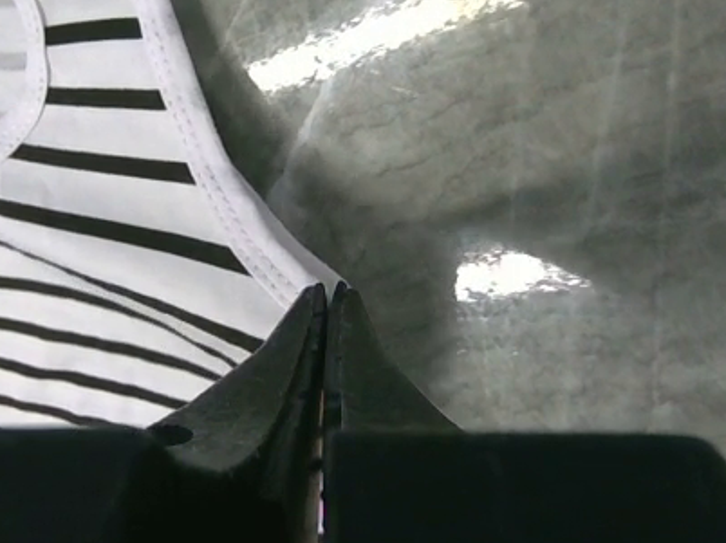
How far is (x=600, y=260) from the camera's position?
15.4cm

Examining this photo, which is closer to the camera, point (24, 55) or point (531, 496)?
point (531, 496)

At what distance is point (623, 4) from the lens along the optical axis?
0.426ft

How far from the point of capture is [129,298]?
21.4 centimetres

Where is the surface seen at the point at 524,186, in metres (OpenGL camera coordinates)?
(0.035, 0.019, -0.154)

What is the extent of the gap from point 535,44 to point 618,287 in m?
0.055

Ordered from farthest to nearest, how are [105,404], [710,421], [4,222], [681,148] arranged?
[105,404] → [4,222] → [710,421] → [681,148]

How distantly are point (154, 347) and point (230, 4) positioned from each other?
0.108 meters

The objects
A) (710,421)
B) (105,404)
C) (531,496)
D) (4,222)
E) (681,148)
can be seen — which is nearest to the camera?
(531,496)

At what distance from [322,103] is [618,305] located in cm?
8.2

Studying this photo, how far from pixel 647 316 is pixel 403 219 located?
5.9 cm

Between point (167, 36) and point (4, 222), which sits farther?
point (4, 222)

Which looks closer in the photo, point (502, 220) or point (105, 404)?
point (502, 220)

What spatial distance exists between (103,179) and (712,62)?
155 mm

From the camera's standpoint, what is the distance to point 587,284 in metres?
0.157

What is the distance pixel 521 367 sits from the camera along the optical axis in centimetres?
17.4

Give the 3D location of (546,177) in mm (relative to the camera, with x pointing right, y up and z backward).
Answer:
(39, 20, -151)

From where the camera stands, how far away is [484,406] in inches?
7.24

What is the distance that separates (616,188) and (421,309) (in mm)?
57

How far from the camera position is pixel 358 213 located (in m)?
0.176

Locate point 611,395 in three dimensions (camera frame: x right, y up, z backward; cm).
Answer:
(5.7, -2.9, -16.7)

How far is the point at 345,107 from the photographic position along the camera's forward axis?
164 mm

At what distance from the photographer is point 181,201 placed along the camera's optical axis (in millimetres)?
188
